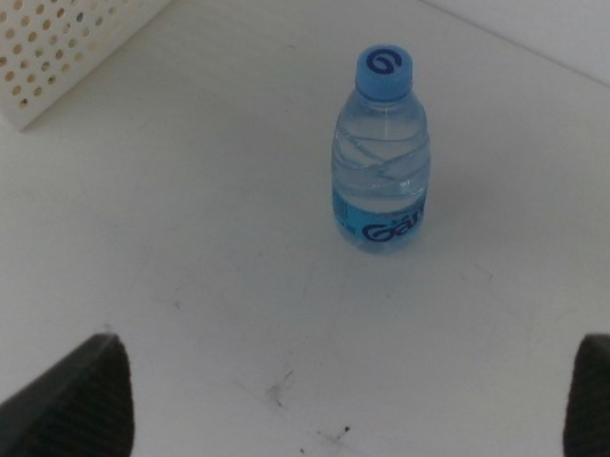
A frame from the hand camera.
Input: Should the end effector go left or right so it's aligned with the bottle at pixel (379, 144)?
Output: right
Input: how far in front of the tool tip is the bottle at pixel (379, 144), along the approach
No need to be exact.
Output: 31 cm
